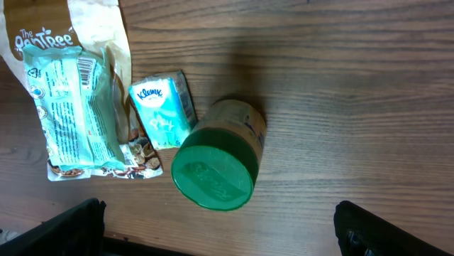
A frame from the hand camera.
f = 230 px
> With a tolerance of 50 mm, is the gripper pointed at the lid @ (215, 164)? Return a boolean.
True
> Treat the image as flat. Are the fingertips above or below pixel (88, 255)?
Above.
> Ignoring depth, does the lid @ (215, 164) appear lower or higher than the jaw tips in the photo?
Higher.
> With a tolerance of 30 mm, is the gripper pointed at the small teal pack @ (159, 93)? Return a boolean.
False
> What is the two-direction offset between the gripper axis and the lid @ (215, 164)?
0.007 m left, 0.022 m down.
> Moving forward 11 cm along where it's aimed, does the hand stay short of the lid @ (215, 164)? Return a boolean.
False
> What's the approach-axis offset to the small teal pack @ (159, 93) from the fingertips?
0.138 m.
